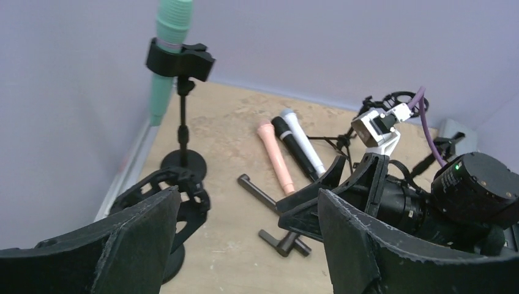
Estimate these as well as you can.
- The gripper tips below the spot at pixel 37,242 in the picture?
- No.
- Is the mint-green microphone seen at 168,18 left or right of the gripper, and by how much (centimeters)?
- From here, 11.3 cm to the left.
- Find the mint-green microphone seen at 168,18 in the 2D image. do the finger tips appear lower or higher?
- The finger tips are lower in the 2D image.
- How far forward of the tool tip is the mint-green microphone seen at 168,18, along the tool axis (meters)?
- That'd be 0.268 m.
